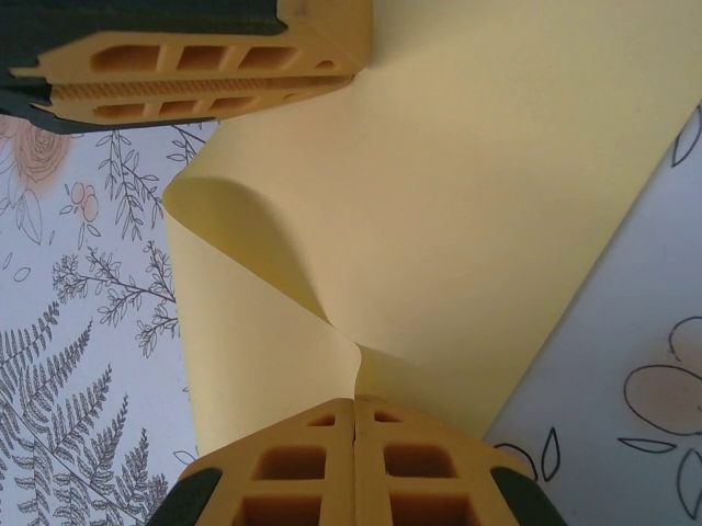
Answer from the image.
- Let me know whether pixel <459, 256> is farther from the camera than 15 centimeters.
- No
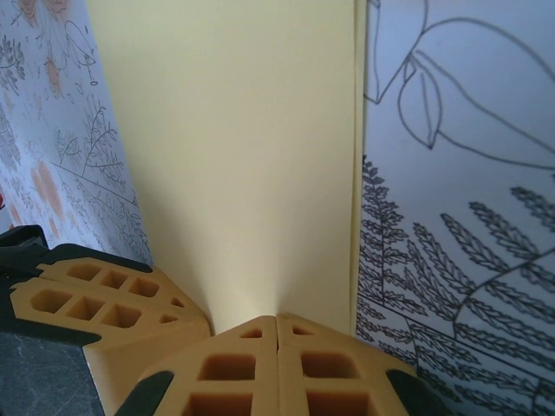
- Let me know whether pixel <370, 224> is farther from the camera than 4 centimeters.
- Yes
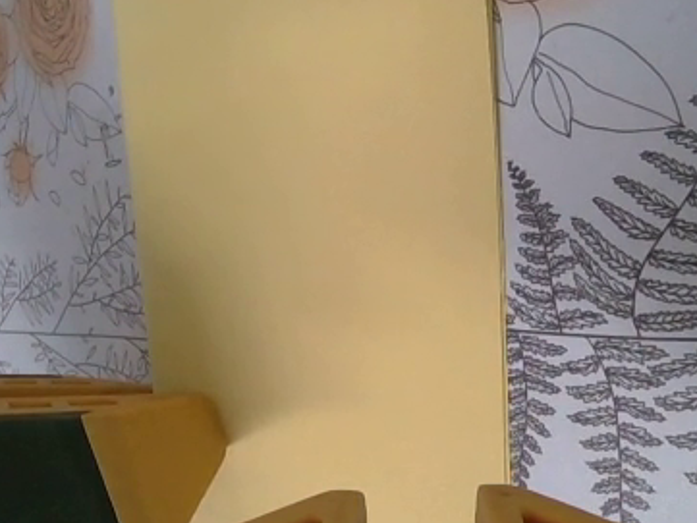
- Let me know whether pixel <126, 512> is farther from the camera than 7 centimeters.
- Yes
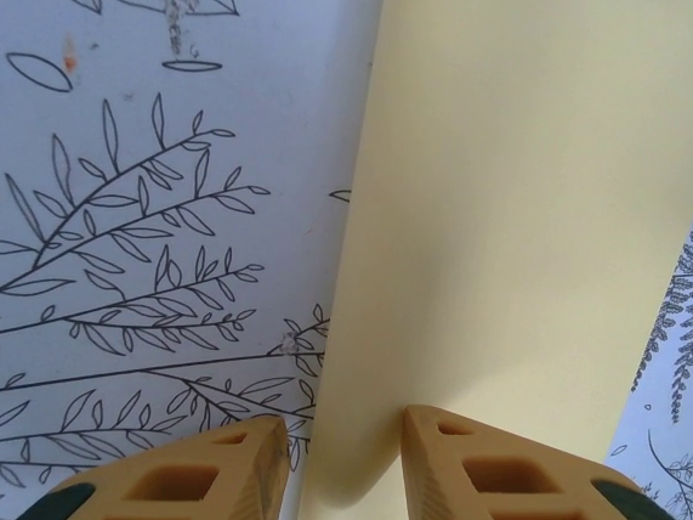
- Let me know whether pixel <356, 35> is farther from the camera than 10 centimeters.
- No
